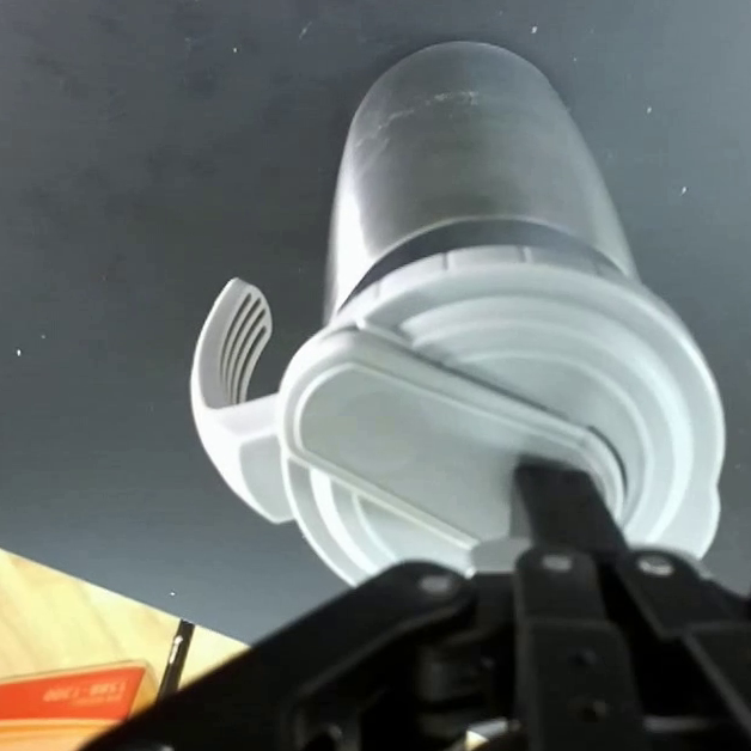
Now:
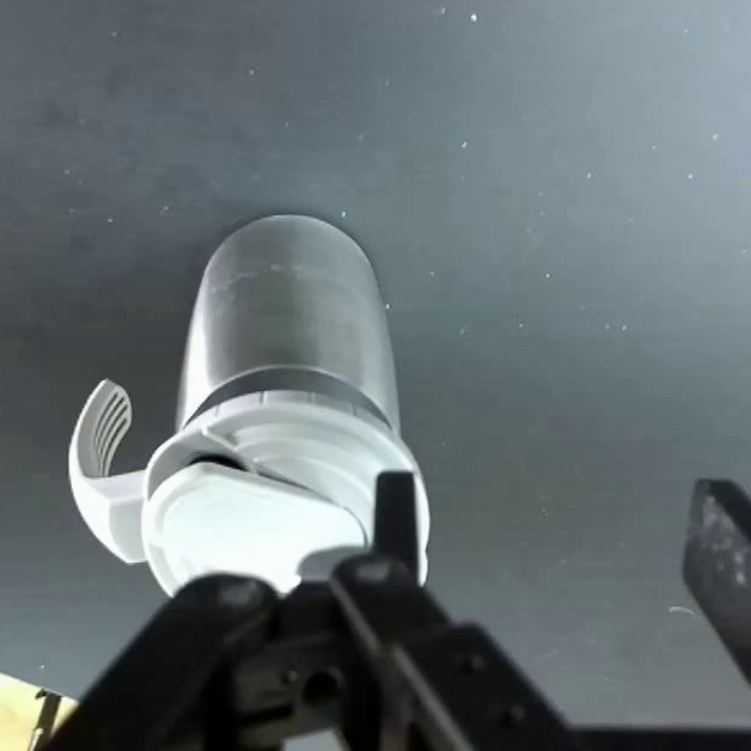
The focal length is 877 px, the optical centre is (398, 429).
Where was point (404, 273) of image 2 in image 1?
[612, 112]
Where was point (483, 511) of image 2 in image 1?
hidden
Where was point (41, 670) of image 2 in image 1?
[172, 597]
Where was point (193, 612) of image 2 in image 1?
on the gripper
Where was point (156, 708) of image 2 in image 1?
on the gripper
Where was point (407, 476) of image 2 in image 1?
moved
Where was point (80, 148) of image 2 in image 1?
out of view
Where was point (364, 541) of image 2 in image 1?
[627, 474]
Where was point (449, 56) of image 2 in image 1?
out of view
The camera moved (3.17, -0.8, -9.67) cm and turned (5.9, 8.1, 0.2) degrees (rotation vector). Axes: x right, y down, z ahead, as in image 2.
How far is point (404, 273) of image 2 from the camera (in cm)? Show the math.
In image 1: (612, 112)
Lens distortion: small
Corrected for the turn = (612, 112) rotated by (-5.9, -8.1, -0.2) degrees = (479, 216)
Disparity in x = 479 − 404 = 75 px
Pixels from centre = 479 − 398 = 81 px
Depth = (focal length × move right − pixels from centre × move ahead) / disparity = (877 × 3.17 − 81 × (-9.67)) / 75 = (2780.09 − (-783.27)) / 75 = 3563.36 / 75 = 47.5 cm
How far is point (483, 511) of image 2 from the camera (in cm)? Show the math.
In image 1: hidden, so can't triangulate
Depth by eye ≈ 55.9 cm
